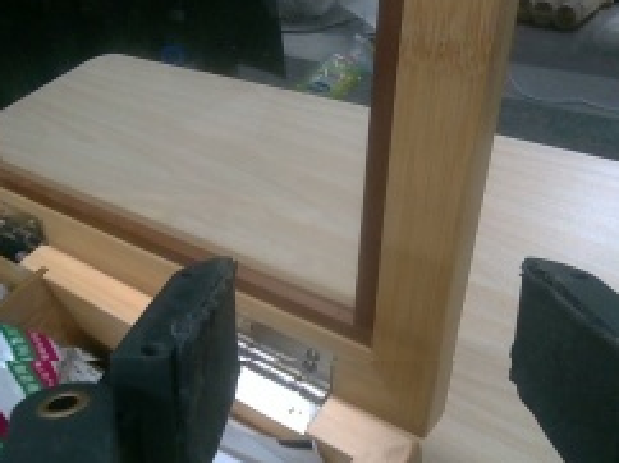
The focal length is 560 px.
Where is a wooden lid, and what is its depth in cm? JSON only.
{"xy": [177, 162], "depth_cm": 17.4}
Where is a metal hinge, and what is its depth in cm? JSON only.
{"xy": [285, 387], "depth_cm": 15.6}
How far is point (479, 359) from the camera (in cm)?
23.7
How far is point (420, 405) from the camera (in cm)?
14.0
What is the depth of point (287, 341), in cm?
15.8
